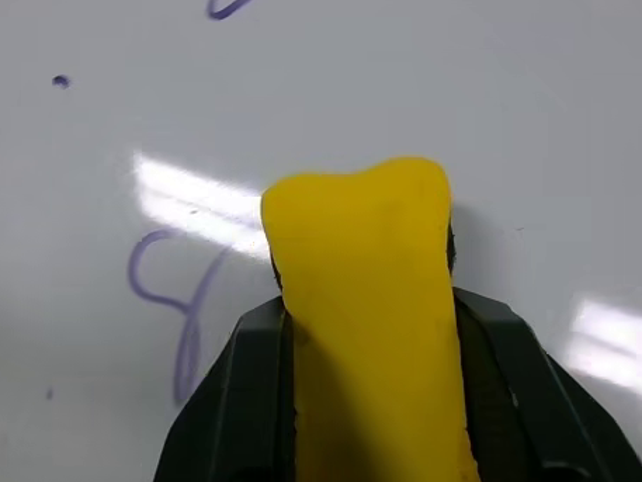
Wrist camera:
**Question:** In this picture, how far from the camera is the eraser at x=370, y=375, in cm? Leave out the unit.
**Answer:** 9

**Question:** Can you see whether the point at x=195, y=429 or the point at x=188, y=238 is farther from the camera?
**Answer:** point at x=188, y=238

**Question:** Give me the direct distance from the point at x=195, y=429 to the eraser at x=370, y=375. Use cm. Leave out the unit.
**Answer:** 3

